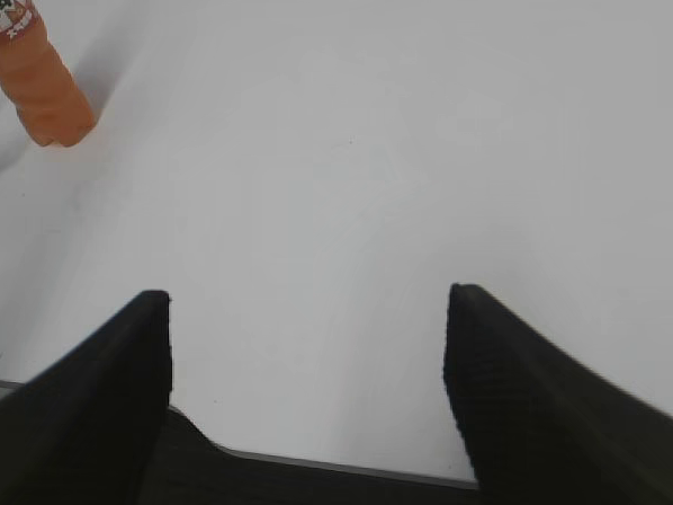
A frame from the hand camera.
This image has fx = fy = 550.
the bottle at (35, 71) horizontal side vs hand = left
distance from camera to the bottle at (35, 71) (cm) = 38.1
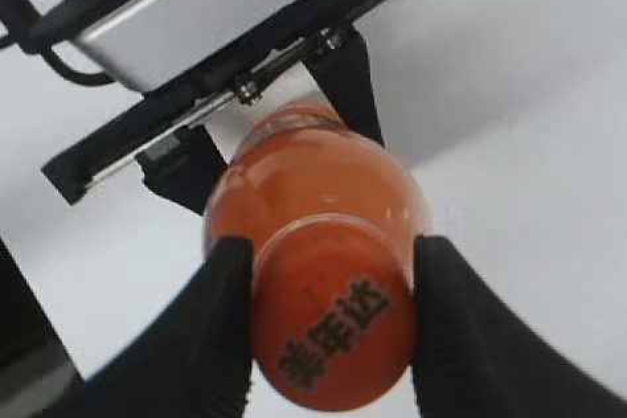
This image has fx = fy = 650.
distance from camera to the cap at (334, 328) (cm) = 10.7
